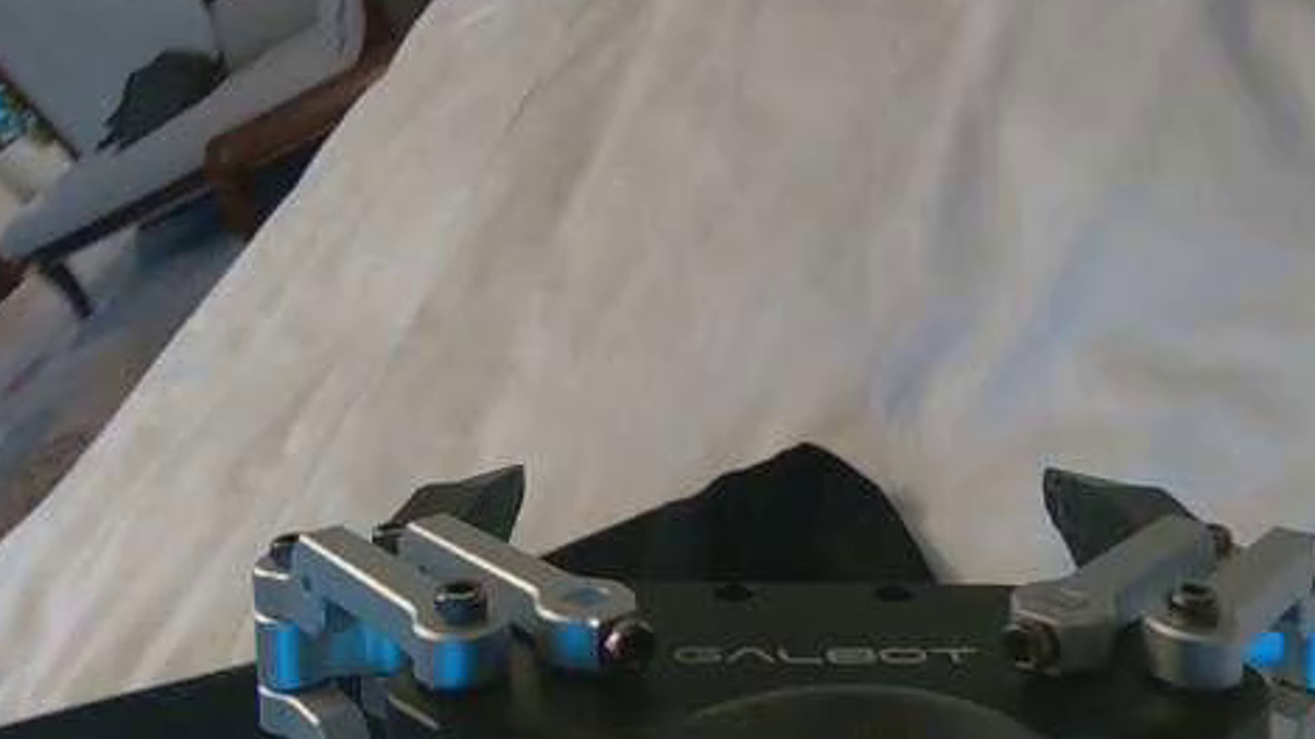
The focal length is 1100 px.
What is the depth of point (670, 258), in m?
0.600
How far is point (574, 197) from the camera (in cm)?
73.5
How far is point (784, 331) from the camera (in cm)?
50.1
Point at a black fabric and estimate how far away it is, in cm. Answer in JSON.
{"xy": [166, 88], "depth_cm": 362.9}
